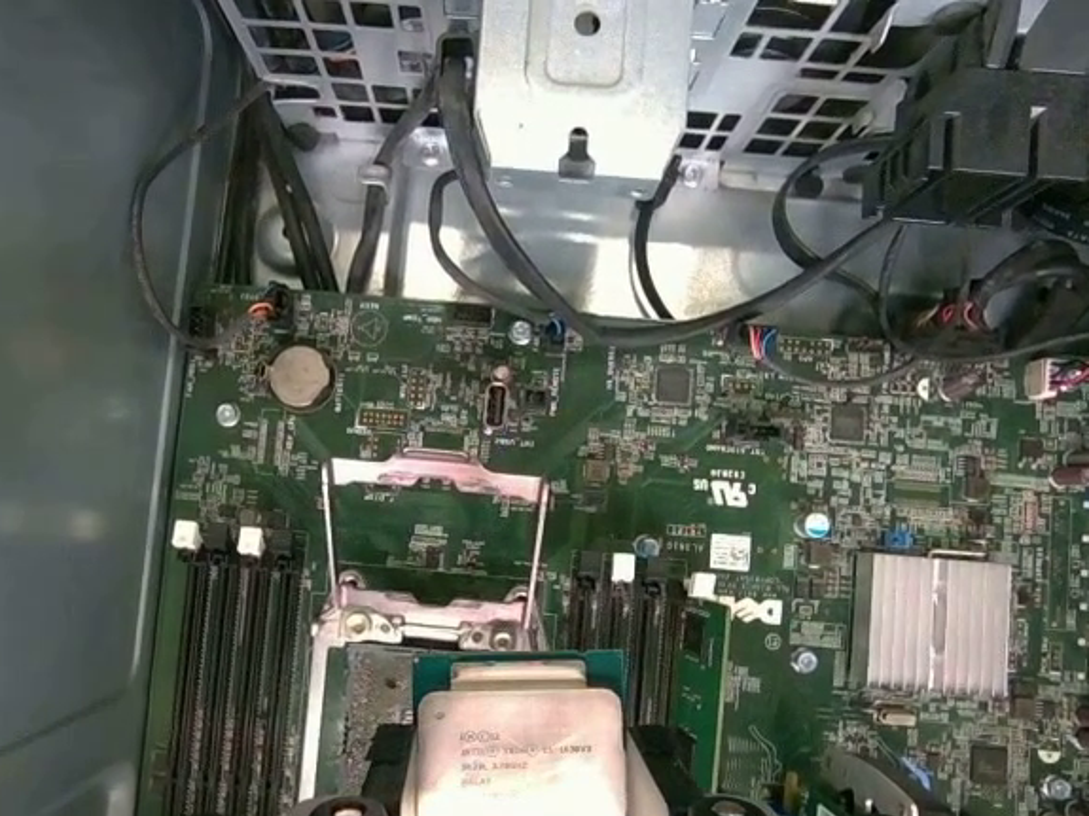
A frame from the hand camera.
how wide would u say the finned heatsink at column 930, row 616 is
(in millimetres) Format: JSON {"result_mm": 46}
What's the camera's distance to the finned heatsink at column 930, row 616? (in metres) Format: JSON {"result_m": 0.232}
